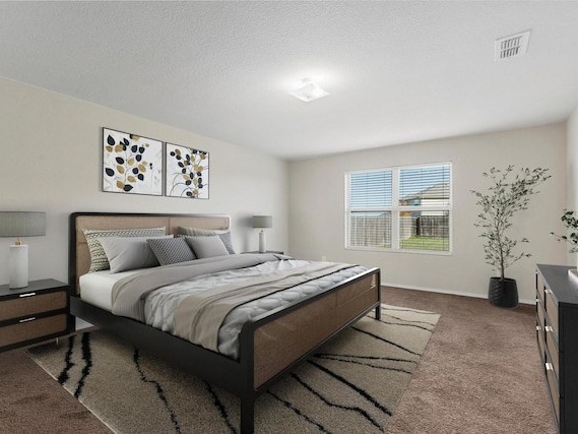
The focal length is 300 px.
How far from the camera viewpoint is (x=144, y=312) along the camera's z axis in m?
2.23

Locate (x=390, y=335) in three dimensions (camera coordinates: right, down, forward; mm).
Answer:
(998, 1168, 2966)

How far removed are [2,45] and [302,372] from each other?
326 centimetres

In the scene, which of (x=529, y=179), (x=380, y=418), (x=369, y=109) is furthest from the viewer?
(x=529, y=179)

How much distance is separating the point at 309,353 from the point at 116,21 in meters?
2.58

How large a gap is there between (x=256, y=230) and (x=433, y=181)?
310 cm

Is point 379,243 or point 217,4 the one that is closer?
point 217,4

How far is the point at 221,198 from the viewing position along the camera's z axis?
4799 millimetres

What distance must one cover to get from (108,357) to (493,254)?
4.83m

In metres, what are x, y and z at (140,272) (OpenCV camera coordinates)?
(-1.27, 0.48, 2.56)

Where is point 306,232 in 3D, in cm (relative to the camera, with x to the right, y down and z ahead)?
(35, 31, 611)

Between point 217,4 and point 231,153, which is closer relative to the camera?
point 217,4

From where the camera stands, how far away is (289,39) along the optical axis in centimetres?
211

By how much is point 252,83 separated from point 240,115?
0.88m

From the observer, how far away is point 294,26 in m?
1.98

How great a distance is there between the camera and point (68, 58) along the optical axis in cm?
237

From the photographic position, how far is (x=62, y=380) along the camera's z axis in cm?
212

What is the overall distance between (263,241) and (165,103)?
2.66 meters

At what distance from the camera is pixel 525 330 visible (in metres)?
3.12

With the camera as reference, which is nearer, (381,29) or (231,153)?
(381,29)

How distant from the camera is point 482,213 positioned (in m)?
4.41

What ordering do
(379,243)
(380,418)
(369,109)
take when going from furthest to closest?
(379,243), (369,109), (380,418)

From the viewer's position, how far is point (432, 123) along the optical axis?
391 cm
